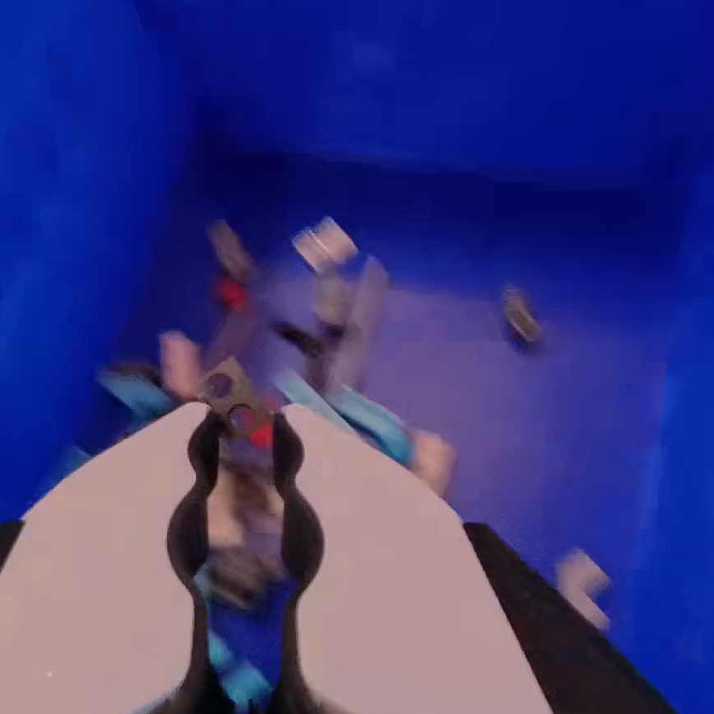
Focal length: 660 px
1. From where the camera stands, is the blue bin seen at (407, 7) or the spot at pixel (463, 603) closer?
spot at pixel (463, 603)
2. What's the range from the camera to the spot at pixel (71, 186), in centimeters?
20.4
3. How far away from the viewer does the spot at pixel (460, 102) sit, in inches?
9.1
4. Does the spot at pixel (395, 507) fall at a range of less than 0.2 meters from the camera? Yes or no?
yes
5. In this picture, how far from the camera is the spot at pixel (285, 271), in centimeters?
24.2
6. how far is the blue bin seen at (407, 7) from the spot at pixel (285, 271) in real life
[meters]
0.085
